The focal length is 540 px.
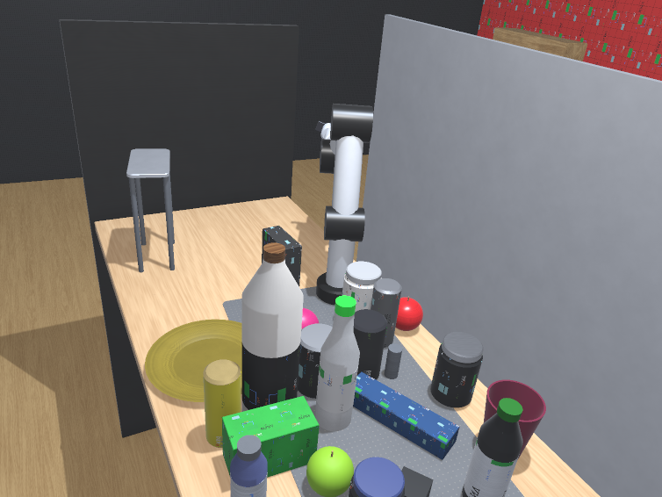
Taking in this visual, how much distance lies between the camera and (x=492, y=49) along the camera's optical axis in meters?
1.218

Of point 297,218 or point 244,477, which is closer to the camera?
point 244,477

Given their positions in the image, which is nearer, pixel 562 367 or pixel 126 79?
pixel 562 367

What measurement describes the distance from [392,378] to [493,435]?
29.8 centimetres

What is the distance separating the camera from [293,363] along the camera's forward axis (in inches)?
31.68

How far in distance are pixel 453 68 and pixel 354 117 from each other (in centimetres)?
44.1

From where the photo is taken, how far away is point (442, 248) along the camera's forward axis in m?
1.502

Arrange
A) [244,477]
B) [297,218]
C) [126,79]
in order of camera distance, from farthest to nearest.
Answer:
[297,218] > [126,79] > [244,477]

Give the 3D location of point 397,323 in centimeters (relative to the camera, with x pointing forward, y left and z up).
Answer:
(108.6, -13.3, -15.1)

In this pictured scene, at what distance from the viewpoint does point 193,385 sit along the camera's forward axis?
0.927 metres

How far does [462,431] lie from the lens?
0.887 m

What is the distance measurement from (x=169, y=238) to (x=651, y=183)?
96.6cm

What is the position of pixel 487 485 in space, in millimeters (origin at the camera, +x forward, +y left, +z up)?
(730, -212, -320)

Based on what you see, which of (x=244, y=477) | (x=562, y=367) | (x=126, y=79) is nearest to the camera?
(x=244, y=477)

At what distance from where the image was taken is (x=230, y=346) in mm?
1023

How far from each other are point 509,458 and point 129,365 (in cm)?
130.7

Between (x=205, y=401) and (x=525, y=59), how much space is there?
933 mm

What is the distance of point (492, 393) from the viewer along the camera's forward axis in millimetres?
845

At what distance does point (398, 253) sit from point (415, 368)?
723 mm

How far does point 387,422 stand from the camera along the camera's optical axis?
878 mm

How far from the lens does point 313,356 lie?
87.7 cm

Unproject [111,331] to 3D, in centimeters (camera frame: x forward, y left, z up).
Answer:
(159.9, 64.6, -24.4)
